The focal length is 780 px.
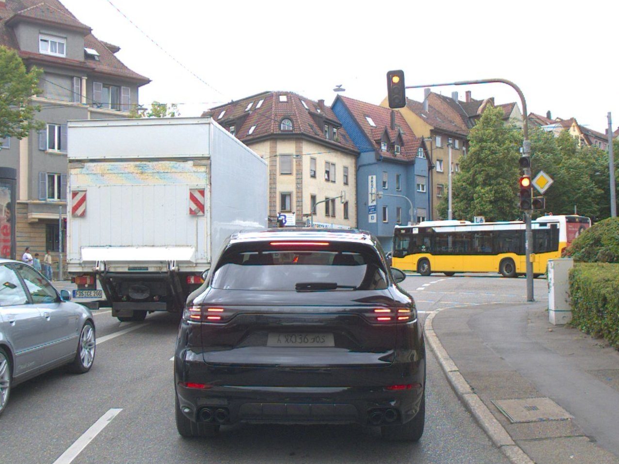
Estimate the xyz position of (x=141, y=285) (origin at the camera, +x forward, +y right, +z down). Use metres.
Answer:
(13.25, -2.87, 0.86)

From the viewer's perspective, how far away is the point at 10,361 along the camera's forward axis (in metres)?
7.03

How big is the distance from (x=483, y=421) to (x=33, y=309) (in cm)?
446

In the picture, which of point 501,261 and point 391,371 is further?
point 501,261

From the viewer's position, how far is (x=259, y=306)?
565 cm

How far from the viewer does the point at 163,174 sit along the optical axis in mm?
13190

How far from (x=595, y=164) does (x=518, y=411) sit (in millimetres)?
73730

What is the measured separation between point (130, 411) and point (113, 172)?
6930 mm

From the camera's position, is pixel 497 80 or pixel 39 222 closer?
pixel 497 80

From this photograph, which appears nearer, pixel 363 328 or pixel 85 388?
pixel 363 328

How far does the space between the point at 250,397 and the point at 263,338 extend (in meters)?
0.43

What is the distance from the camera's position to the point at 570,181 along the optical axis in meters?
70.4

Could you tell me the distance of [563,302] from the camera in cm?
1302

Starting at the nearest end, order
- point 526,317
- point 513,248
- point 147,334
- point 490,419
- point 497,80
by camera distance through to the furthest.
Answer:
point 490,419 < point 147,334 < point 526,317 < point 497,80 < point 513,248

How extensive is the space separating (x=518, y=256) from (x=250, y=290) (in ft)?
122

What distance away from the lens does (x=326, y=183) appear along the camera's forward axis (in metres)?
73.7

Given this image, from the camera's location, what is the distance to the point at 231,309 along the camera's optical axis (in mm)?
5712

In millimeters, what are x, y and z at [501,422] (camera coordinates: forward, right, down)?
(6758, 1655, 1567)

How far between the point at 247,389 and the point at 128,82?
54.7 metres

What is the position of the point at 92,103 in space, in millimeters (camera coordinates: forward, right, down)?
(55936, -15570, -8769)

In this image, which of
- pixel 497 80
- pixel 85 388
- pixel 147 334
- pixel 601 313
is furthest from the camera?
pixel 497 80

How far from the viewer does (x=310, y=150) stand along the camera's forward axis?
70992mm

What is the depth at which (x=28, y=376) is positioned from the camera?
292 inches
